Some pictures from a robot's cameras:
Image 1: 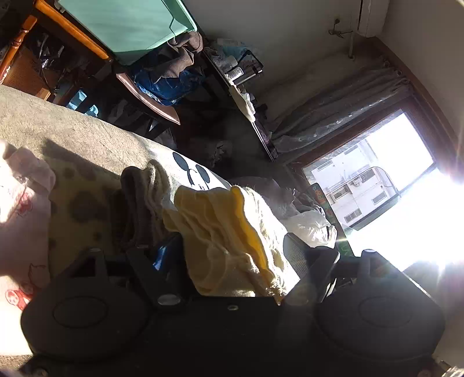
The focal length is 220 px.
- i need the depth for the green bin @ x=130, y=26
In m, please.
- Roughly 0.484 m
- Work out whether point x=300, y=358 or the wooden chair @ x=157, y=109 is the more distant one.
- The wooden chair @ x=157, y=109
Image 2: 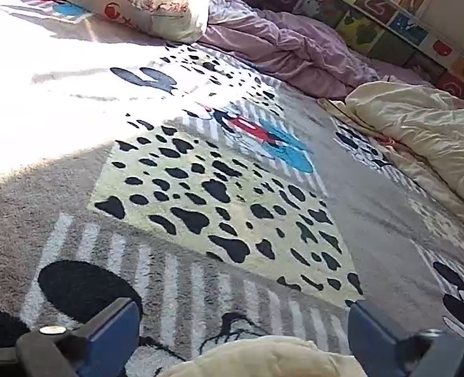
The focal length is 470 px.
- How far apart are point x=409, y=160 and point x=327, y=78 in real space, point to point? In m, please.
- Roughly 0.401 m
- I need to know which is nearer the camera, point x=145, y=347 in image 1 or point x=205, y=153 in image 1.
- Point x=145, y=347 in image 1
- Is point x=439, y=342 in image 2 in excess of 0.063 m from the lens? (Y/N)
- Y
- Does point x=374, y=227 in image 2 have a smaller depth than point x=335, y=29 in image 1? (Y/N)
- Y
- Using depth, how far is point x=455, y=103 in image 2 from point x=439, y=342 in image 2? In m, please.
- Roughly 1.356 m
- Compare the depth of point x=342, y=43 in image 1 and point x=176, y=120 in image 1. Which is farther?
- Point x=342, y=43 in image 1
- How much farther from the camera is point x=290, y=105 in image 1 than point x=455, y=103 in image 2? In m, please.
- 0.493 m
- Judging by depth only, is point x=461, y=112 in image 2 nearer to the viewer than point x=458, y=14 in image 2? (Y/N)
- Y
